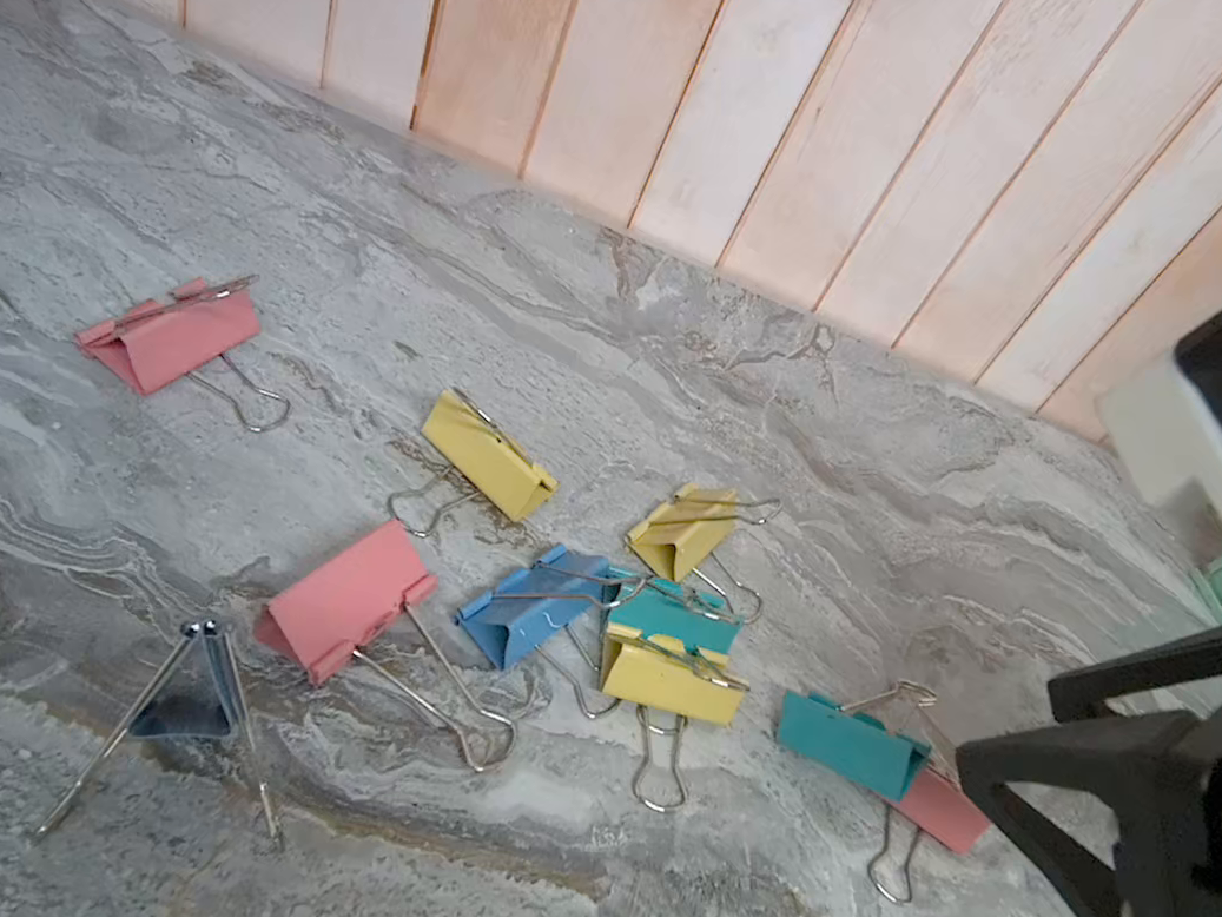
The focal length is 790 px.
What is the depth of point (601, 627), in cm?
29.1
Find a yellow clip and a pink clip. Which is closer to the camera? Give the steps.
Yellow clip: pixel (470, 440), depth ≈ 29.8 cm
Pink clip: pixel (352, 596), depth ≈ 24.0 cm
Comparison: 24.0 < 29.8
Closer to the camera: pink clip
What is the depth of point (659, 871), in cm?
24.8
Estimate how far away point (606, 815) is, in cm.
25.0
